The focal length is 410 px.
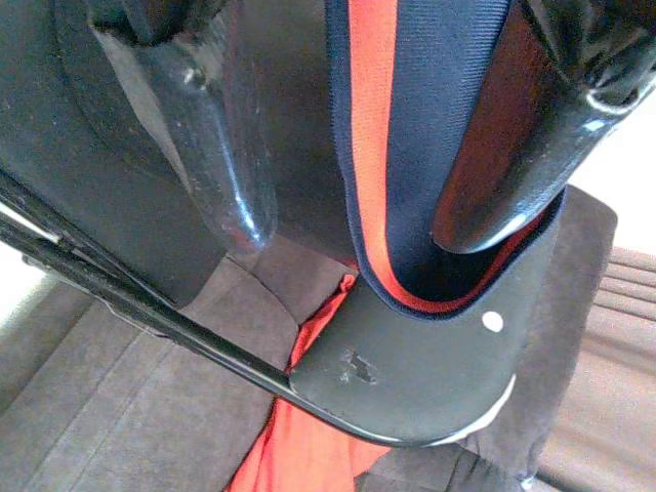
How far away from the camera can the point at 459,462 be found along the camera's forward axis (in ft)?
2.362

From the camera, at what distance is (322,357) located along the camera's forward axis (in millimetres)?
328

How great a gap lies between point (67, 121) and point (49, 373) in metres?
0.304

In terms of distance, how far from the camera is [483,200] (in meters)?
0.082

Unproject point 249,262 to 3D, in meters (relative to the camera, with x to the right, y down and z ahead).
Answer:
(-0.110, 0.018, 0.573)

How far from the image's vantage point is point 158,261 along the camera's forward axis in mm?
405

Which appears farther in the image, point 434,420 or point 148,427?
point 148,427

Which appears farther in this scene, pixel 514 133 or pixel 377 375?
pixel 377 375

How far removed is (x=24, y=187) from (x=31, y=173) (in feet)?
0.036

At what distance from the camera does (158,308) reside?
1.009ft

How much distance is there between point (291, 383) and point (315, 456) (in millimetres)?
302

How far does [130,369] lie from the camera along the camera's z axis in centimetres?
44.4

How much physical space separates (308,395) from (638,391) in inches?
39.98

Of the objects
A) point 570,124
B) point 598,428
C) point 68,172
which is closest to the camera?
point 570,124

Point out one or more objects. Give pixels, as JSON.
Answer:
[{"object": "striped hem", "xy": [383, 134]}]

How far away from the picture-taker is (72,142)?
28.8 cm

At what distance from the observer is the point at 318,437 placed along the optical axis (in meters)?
0.561

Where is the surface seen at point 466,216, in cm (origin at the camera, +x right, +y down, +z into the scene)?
(3.1, -0.7, 9.2)
